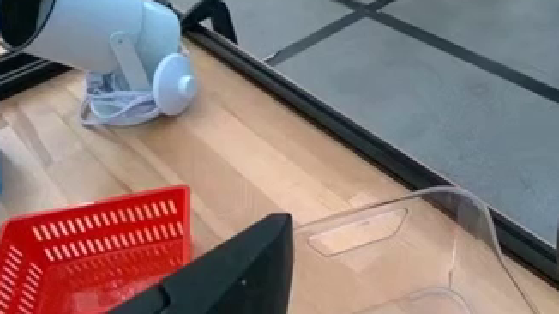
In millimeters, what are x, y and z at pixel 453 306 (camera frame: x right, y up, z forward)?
(139, -119, 431)

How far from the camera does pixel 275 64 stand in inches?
90.08

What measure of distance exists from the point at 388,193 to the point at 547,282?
16.7 cm

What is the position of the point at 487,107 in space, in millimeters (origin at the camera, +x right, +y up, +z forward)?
(743, 178, 1899)

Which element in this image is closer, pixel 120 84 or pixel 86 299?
pixel 86 299

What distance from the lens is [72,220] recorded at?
1.676 feet

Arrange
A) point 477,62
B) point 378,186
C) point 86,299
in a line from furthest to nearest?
1. point 477,62
2. point 378,186
3. point 86,299

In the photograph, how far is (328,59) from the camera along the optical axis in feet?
7.426

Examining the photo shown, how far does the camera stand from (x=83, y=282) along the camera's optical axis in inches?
20.31

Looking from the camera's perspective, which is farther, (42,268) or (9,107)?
(9,107)

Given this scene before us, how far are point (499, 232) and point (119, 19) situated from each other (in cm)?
42.6

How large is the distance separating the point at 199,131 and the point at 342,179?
18.1cm

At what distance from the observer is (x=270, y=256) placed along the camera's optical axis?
0.303 feet

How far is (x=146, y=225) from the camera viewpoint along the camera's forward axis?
0.519 m

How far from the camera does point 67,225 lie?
51.2 centimetres

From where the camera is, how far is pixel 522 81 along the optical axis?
1.974 metres

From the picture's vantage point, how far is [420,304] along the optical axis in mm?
438

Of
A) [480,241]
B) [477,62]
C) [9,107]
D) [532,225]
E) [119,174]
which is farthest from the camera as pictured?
[477,62]

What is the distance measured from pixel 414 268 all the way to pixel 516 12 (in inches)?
86.80

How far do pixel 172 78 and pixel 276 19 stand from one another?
199.3cm

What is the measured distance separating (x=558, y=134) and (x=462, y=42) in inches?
25.38

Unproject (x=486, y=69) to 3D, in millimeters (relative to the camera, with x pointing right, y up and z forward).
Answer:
(800, 340, 2060)

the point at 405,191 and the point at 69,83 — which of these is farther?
the point at 69,83
